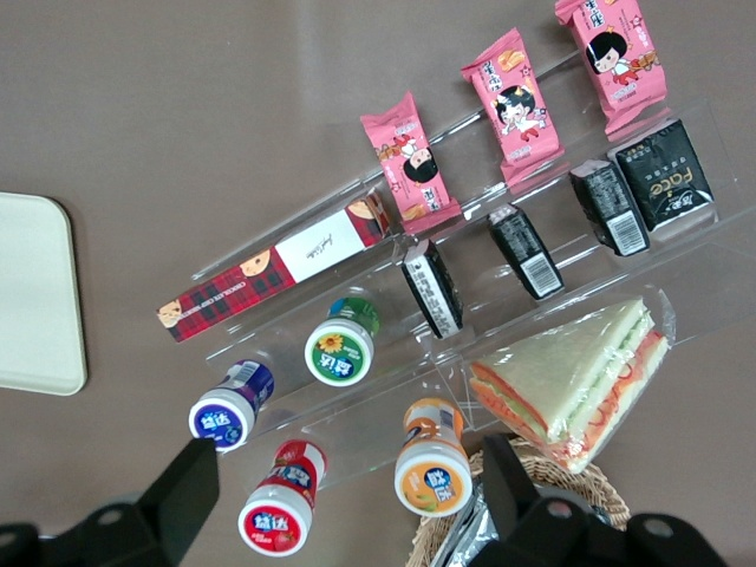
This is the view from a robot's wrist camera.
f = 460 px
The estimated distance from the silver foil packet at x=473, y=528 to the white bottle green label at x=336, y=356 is twenty-nine centimetres.
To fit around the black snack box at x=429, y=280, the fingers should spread three centimetres.
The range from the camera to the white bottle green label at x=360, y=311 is forty-two centimetres.
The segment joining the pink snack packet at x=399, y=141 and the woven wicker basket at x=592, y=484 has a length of forty-six centimetres.
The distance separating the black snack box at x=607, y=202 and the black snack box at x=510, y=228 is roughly seven centimetres.
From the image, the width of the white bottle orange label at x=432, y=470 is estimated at five centimetres.
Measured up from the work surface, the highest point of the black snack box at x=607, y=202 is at fifteen centimetres.
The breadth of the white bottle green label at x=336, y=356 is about four centimetres.
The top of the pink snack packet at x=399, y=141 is seven centimetres above the work surface.
